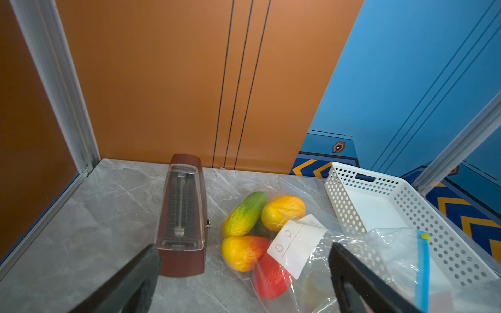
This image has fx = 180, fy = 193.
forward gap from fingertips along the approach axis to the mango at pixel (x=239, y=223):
19 cm
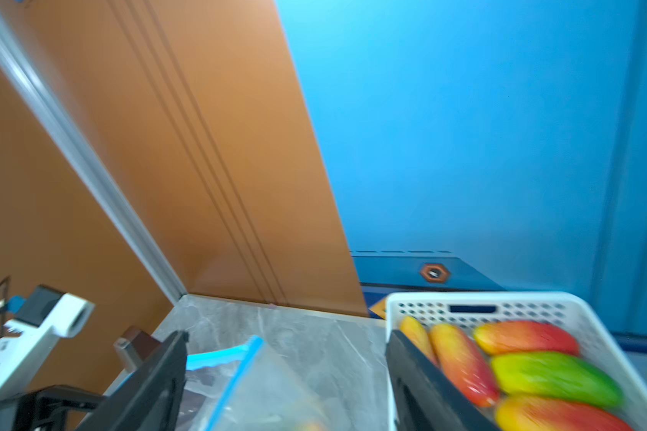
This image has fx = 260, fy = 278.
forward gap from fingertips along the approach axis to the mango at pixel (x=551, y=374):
14 cm
